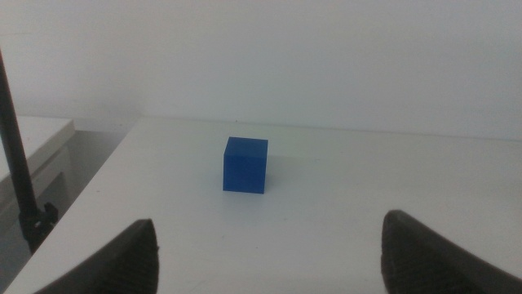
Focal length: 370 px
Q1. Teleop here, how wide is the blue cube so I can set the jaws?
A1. 0.051 m.

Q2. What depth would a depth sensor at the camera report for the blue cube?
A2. 0.440 m.

